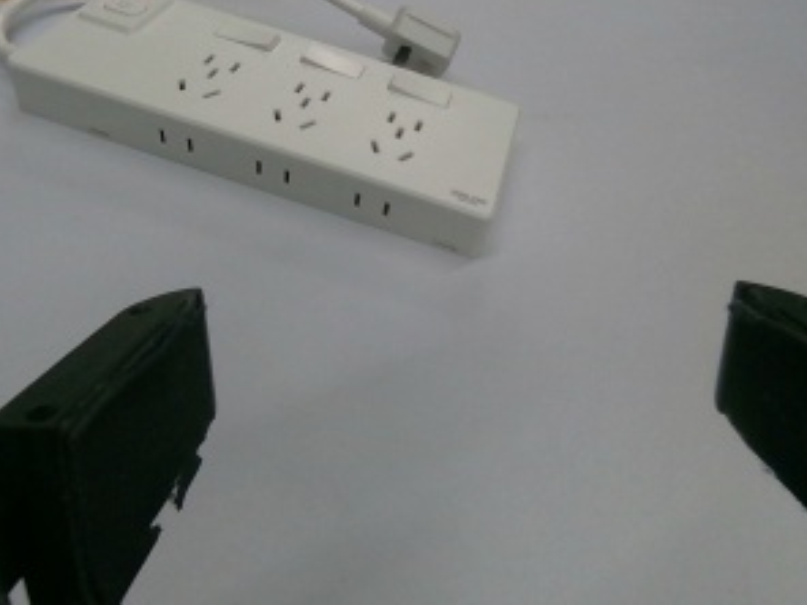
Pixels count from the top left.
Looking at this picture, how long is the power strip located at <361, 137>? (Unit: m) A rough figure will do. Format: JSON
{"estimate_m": 0.21}
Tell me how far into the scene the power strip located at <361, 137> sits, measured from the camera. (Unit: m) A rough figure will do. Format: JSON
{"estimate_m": 0.25}
